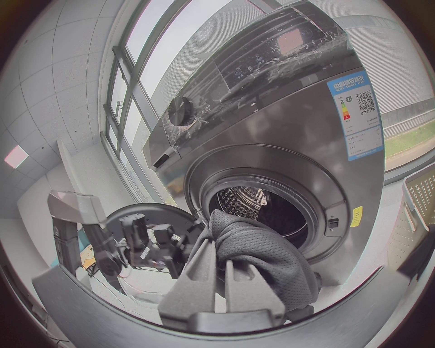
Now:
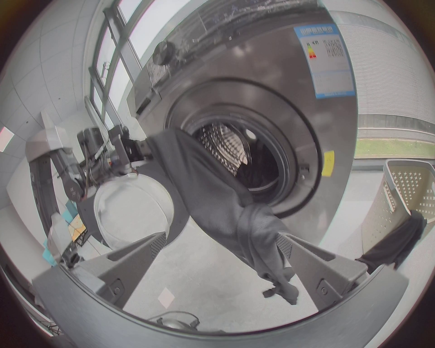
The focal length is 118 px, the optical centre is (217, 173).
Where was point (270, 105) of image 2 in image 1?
[300, 169]
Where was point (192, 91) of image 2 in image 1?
[214, 153]
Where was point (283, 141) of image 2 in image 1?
[312, 200]
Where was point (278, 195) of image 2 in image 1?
[307, 246]
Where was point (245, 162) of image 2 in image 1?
[265, 204]
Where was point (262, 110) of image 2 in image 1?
[290, 174]
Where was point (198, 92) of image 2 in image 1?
[221, 154]
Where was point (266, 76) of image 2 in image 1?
[296, 141]
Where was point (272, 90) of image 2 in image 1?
[302, 155]
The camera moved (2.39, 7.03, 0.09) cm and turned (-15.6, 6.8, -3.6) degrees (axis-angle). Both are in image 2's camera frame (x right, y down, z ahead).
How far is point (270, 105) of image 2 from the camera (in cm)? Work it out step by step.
In image 1: (300, 169)
Lens distortion: too large to triangulate
Depth by eye ≈ 17.1 cm
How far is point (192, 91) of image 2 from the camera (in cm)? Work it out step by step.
In image 1: (214, 153)
Lens distortion: too large to triangulate
Depth by eye ≈ 21.3 cm
